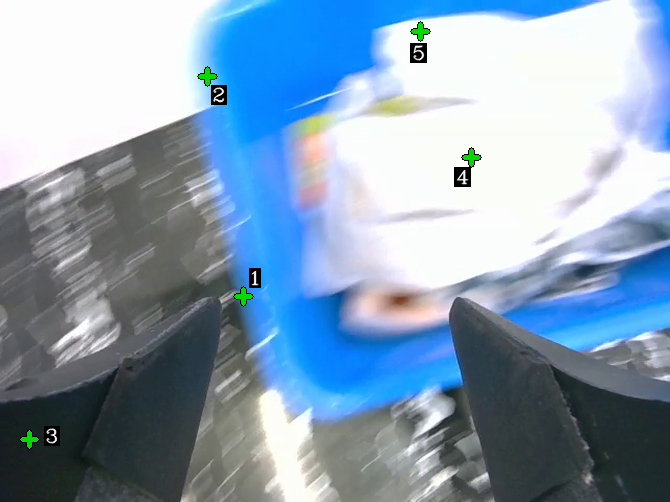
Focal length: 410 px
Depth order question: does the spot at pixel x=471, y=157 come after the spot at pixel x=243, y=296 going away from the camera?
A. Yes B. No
B. No
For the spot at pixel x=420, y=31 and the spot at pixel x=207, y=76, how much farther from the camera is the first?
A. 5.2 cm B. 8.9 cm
A. 5.2 cm
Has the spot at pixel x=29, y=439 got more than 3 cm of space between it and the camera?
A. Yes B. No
A. Yes
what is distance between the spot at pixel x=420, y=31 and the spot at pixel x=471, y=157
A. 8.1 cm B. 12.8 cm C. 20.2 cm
B. 12.8 cm
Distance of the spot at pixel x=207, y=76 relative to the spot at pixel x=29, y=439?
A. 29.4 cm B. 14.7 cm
A. 29.4 cm
